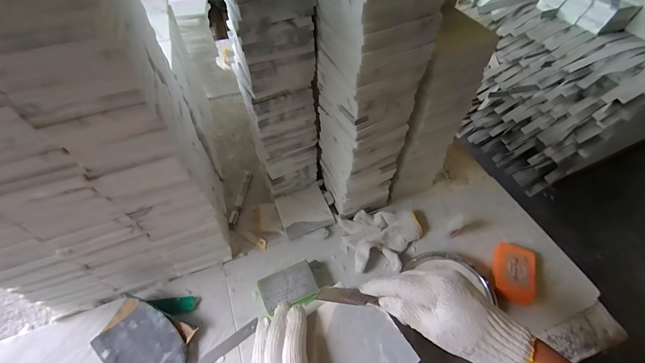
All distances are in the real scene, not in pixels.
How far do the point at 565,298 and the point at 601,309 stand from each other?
69 millimetres

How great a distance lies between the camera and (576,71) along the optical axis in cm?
126.4

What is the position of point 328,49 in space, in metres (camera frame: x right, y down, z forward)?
(0.008, -0.170, 0.384)

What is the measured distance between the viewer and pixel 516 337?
0.28 metres

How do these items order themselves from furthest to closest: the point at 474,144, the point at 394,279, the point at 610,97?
the point at 474,144 > the point at 610,97 > the point at 394,279

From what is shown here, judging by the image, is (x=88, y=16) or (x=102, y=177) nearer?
(x=88, y=16)

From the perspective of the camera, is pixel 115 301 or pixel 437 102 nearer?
pixel 437 102

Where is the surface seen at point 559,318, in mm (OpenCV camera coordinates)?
(403, 233, 510)

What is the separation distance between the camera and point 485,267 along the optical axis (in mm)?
561

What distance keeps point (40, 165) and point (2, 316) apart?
1.419ft

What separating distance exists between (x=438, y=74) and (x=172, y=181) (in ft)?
1.27

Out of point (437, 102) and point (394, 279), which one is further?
point (437, 102)

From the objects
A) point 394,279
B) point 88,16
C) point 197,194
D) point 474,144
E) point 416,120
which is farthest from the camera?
point 474,144

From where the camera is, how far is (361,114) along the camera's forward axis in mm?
384

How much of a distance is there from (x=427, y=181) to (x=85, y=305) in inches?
27.31

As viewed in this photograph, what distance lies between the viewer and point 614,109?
1205 mm

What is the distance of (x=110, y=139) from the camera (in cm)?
32.1

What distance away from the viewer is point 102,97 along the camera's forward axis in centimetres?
28.1

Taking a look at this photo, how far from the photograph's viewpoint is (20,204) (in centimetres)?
34.3

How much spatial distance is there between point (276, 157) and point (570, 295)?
58.0 cm

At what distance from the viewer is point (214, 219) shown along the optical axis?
48.1cm

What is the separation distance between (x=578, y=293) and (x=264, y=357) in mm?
567

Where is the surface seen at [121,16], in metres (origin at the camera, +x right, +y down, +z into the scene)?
(-0.184, -0.151, 0.274)
